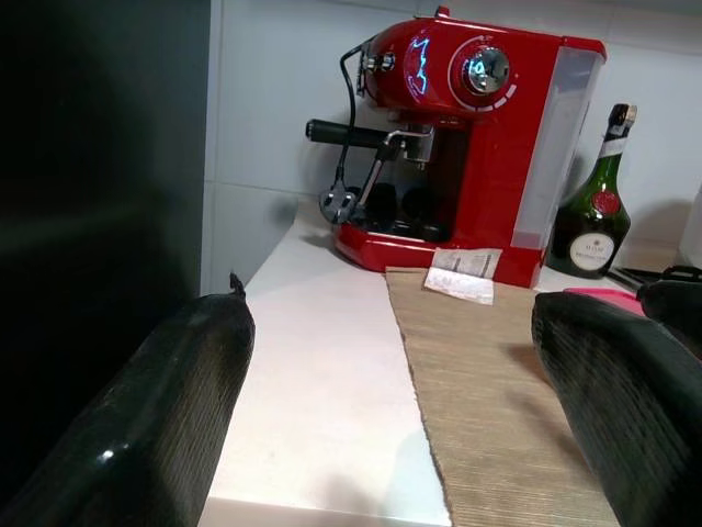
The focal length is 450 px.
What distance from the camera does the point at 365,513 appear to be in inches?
7.07

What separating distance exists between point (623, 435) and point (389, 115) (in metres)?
0.51

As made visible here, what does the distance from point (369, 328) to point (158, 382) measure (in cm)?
29.9

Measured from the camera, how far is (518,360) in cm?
33.3

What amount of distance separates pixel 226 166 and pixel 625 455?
0.69m

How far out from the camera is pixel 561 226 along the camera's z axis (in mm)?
635

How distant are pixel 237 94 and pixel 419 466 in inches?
24.17

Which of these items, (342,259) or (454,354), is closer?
(454,354)

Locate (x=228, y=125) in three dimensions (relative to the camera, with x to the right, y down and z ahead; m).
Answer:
(-0.195, -0.212, 0.680)

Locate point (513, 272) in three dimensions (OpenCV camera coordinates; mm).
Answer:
(182, 11, 508)

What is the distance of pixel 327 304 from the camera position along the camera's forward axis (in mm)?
395

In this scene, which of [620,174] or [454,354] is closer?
[454,354]

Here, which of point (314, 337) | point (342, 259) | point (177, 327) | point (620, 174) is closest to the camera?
point (177, 327)

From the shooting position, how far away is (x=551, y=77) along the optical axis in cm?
45.4

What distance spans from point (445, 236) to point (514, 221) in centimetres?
7.8

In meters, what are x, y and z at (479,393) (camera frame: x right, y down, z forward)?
(0.078, 0.082, 0.279)

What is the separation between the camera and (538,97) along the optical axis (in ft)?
1.50

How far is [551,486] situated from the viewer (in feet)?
0.68

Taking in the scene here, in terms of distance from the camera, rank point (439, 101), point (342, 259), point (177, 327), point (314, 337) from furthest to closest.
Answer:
point (342, 259), point (439, 101), point (314, 337), point (177, 327)

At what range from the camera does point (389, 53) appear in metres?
0.46

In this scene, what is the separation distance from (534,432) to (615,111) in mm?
522

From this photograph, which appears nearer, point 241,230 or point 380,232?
point 380,232

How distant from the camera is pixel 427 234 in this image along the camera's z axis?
51.3 cm
